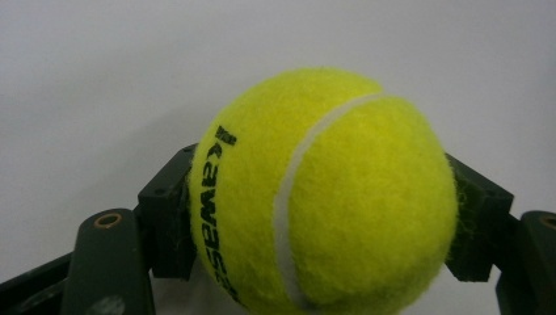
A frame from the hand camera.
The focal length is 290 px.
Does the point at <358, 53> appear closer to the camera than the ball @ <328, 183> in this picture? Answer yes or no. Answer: no
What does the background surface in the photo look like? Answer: The background is a plain, pale grey or whitish surface.
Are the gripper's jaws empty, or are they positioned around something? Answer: Positioned around a tennis ball.
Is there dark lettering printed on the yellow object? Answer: Yes, there is.
